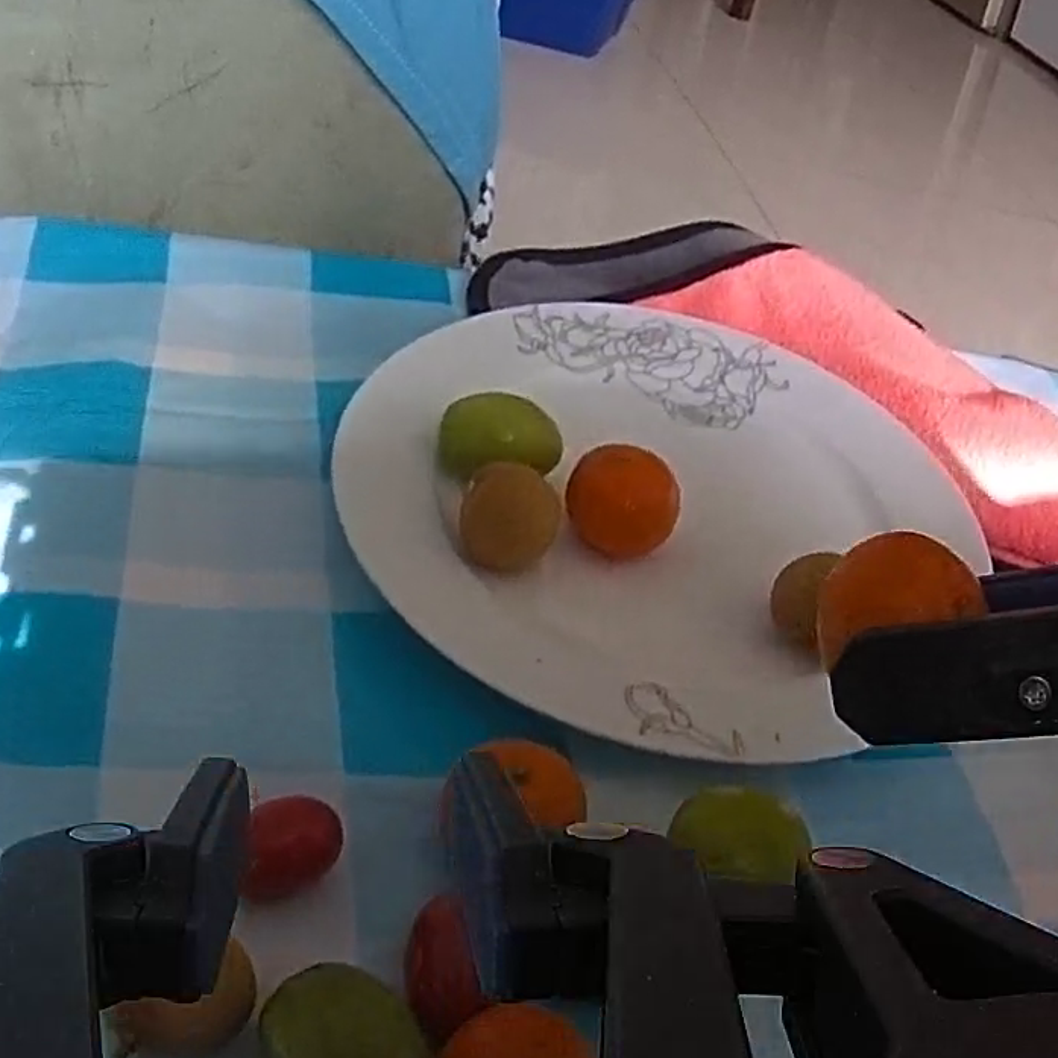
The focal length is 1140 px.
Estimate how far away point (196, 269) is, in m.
0.432
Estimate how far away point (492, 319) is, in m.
0.394
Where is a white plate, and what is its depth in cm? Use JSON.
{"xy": [656, 651], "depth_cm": 29.1}
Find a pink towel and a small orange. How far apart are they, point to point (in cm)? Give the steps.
Pink towel: at (1043, 486), depth ≈ 33.6 cm
Small orange: at (623, 494), depth ≈ 31.0 cm
Difference across the image ≈ 16.0 cm
Depth difference = 33.6 - 31.0 = 2.6 cm
Straight-line distance = √(difference across the image² + depth difference²) = √(16.0² + 2.6²) = 16.2 cm
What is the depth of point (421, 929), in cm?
21.4
